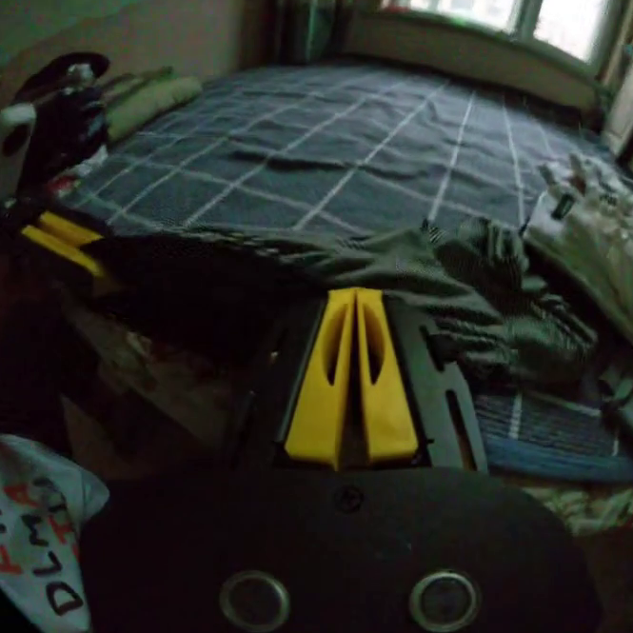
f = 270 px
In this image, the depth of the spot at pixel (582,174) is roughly 59.5 cm.
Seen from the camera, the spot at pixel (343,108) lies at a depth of 103.5 cm.
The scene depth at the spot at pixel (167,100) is 112.7 cm.
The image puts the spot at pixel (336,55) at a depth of 187.0 cm.
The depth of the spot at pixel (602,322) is 40.4 cm.
